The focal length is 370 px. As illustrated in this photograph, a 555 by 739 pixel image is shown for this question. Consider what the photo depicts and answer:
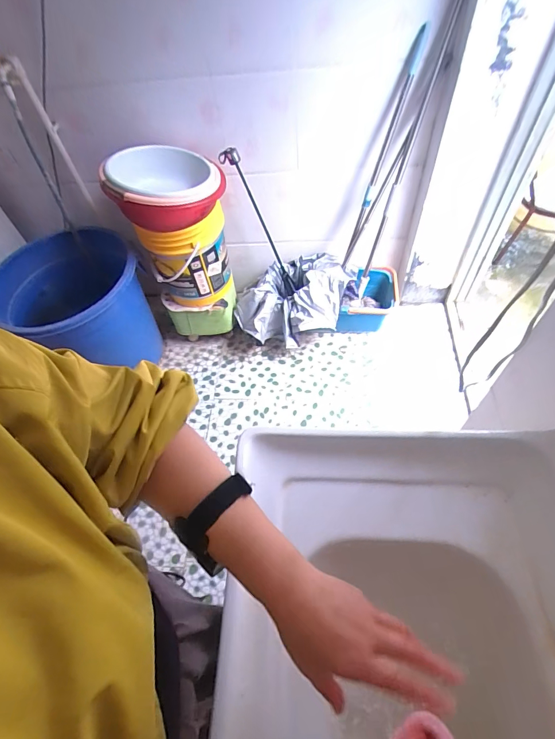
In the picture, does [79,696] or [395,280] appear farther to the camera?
[395,280]

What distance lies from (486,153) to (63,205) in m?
1.44

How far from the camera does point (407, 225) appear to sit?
1406mm

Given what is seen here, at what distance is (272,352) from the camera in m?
1.66

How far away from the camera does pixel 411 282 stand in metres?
1.63

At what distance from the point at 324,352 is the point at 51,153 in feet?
3.97

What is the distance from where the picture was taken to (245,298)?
62.26 inches

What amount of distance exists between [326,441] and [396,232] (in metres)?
1.17

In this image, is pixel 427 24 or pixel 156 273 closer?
pixel 427 24

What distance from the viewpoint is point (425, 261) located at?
1.54m

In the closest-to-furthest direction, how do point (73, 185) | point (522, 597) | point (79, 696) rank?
point (79, 696), point (522, 597), point (73, 185)

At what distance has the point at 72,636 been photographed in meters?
0.20

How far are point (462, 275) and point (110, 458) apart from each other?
65.61 inches

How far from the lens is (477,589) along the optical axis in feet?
1.52

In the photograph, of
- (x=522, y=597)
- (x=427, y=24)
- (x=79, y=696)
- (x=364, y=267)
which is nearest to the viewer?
(x=79, y=696)

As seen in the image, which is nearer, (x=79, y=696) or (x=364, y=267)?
(x=79, y=696)

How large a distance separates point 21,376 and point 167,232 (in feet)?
3.56

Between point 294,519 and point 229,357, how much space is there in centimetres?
120.4

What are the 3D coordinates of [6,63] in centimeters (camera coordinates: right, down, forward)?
(-78.8, -89.2, 108.6)

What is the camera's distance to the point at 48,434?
8.95 inches

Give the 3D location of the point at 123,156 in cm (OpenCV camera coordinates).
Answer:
(-55.7, -77.3, 135.1)

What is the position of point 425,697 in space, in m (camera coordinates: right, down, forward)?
(0.111, 0.246, 0.280)

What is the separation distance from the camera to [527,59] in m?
0.98
